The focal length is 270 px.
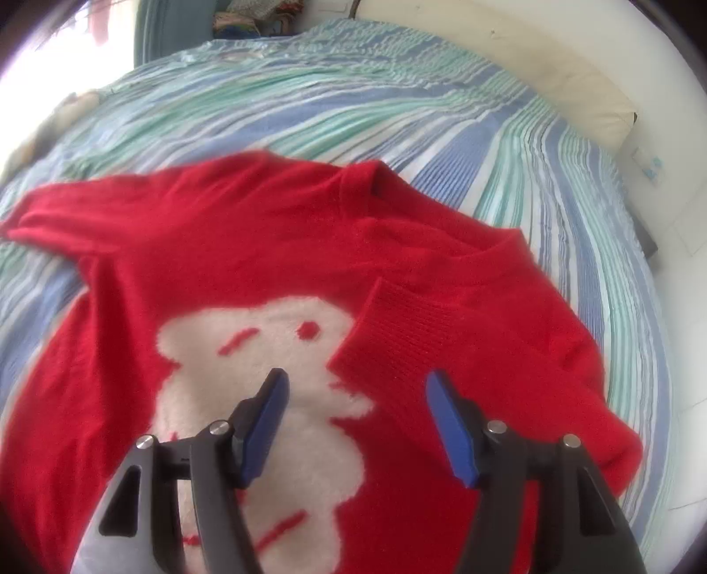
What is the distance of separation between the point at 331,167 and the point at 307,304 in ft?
0.376

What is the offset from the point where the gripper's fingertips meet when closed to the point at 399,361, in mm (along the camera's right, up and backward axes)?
(19, 9, 4)

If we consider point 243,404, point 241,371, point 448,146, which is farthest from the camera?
point 448,146

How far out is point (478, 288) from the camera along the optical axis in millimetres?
155

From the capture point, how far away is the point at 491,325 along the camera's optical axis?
0.142m

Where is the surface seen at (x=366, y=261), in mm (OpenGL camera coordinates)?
(5, 24, -153)

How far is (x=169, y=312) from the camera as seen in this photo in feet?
0.374

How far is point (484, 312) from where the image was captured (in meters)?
0.146

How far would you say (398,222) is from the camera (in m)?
0.174

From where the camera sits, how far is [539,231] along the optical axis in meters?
0.217

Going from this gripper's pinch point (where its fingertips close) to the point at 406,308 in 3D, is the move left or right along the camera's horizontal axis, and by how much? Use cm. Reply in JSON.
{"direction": "right", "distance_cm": 2.5}

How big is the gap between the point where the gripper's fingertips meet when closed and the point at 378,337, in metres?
0.022

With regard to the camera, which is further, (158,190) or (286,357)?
(158,190)

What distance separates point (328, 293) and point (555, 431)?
0.154m

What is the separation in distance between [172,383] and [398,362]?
107mm

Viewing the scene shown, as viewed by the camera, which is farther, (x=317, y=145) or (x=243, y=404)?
(x=317, y=145)

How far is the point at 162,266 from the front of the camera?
12.5 cm

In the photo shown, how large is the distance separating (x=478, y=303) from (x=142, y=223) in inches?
8.86

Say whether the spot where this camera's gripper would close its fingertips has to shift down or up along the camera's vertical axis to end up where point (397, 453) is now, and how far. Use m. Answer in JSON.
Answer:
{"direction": "down", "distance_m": 0.030}

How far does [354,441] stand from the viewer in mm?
105

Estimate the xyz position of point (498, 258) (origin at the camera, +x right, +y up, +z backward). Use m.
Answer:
(0.097, 0.031, -0.167)

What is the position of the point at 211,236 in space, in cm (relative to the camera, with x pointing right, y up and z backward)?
(-8.6, 4.0, -14.2)

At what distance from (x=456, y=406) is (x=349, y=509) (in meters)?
0.063

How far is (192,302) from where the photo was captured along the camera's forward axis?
0.120 meters

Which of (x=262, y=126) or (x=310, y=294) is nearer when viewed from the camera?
(x=310, y=294)

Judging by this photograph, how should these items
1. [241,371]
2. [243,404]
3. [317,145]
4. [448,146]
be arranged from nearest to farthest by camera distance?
[243,404] → [241,371] → [317,145] → [448,146]

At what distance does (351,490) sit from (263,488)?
1.43 inches
